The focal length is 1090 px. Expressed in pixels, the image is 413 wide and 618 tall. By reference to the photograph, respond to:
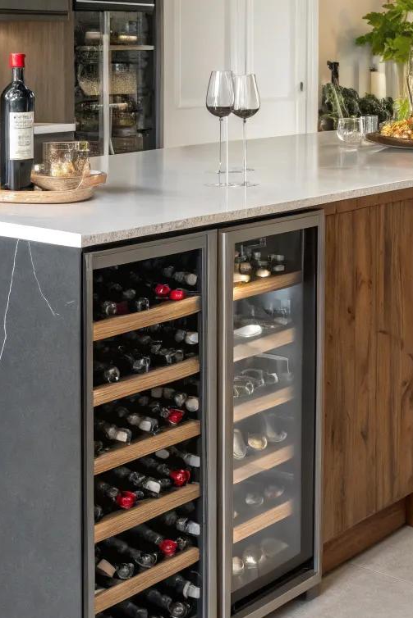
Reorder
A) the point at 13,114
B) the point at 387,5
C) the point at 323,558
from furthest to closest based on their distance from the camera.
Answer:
the point at 387,5
the point at 323,558
the point at 13,114

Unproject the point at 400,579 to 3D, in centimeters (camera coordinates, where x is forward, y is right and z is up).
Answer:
(282, 48, -67)

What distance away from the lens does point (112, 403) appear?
2255 mm

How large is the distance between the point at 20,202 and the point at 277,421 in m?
0.80

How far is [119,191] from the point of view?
2612 millimetres

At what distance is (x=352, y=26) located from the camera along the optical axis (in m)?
7.72

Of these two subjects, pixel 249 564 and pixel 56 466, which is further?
pixel 249 564

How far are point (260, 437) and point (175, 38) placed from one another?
163 inches

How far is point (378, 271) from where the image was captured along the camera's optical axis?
2795mm

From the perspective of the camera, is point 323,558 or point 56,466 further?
point 323,558

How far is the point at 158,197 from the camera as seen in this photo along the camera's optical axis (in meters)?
2.47

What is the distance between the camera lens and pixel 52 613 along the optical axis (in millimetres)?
2127

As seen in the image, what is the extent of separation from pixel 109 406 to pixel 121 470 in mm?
132

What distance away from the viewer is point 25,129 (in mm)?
2351

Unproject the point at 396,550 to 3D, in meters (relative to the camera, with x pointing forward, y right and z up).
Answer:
(2.98, 0.50, -0.63)

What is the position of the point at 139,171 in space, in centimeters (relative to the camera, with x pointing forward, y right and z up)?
(308, -19, 39)

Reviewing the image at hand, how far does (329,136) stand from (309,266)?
203 cm

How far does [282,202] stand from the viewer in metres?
2.38

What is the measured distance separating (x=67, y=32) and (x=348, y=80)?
3.26 meters

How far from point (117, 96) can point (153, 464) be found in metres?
3.34

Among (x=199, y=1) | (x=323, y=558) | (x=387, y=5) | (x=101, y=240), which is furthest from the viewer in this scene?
(x=387, y=5)

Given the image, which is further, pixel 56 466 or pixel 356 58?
pixel 356 58

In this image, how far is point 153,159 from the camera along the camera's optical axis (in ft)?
11.4
